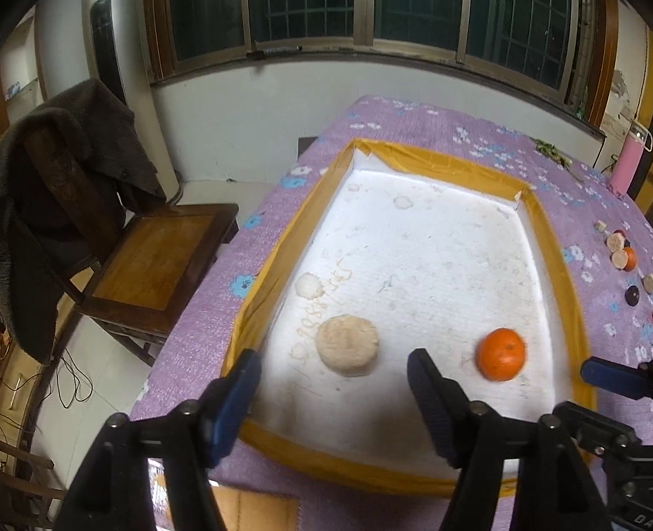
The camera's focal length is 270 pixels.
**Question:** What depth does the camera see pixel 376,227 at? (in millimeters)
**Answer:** 245

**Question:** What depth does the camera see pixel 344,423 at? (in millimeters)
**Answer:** 134

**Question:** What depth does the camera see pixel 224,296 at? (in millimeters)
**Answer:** 190

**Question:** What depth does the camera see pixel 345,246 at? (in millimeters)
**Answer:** 228

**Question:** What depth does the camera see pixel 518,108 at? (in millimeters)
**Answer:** 894

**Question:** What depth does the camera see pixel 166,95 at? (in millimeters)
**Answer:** 1272

